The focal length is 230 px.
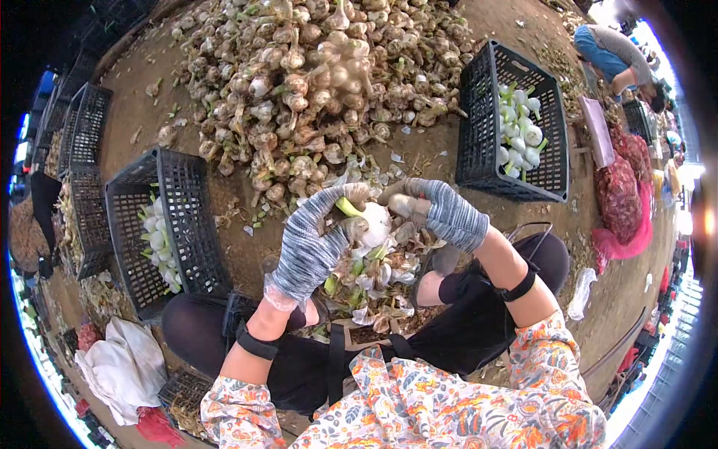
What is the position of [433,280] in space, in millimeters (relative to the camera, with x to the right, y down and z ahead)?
(203, 142, 582)

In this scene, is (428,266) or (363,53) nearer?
(363,53)

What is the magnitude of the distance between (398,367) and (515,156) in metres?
0.665

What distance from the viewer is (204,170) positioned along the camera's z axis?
0.581 meters

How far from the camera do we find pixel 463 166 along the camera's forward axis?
0.615m

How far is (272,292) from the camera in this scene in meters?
0.234

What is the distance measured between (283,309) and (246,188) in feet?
1.657

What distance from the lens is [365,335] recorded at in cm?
66.0

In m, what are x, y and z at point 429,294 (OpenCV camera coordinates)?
(0.195, 0.182, 0.588)

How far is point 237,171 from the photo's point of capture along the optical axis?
61.5 cm

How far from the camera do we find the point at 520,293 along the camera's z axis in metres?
0.248

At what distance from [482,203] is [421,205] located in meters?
0.544

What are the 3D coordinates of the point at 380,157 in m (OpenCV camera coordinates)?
(0.064, -0.204, 0.640)

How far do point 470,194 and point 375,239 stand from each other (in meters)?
0.532

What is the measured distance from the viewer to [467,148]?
60.2cm

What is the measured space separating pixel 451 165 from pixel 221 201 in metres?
0.729

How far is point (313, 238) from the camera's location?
0.231 m

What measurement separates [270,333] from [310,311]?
1.124 ft

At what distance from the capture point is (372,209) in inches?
10.59
